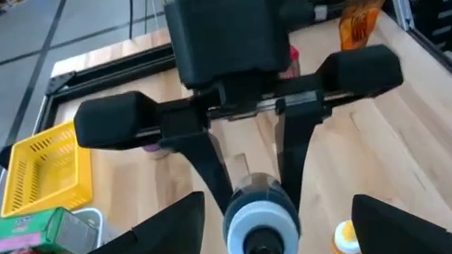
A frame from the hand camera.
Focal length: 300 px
Tell me whether the purple label at (14, 243) or the white cap at (345, 236) is closer to the end effector's fingertips.
A: the white cap
B: the purple label

A

